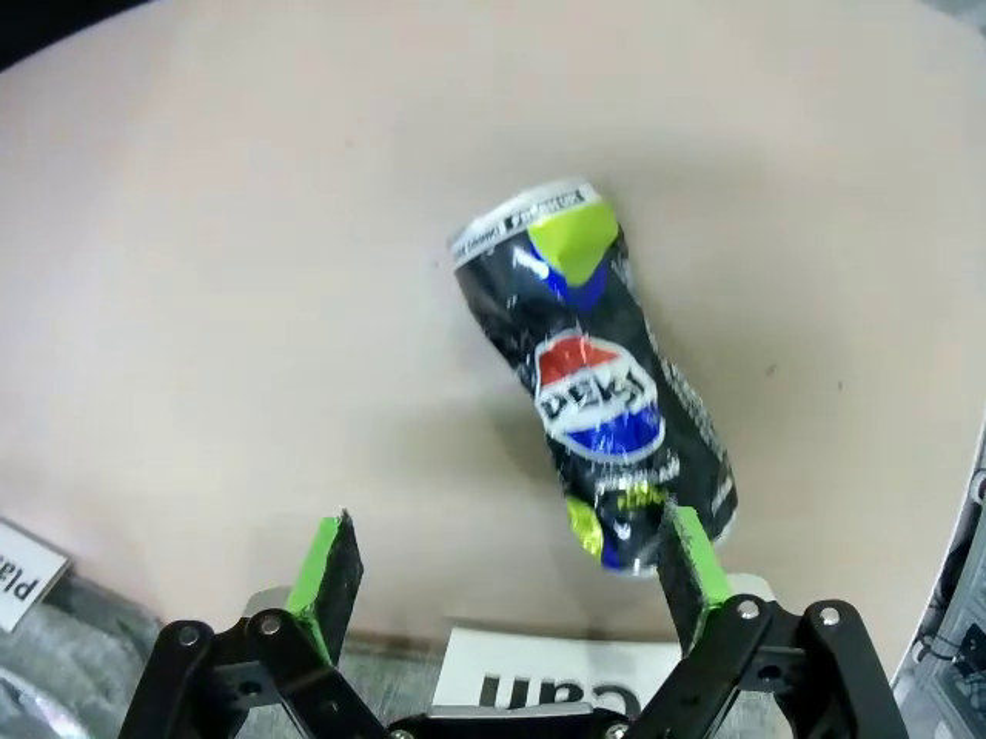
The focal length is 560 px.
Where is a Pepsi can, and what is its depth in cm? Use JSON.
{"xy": [543, 268], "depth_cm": 16.0}
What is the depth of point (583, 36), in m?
0.190
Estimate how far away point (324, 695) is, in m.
0.075
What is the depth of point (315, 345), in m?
0.234
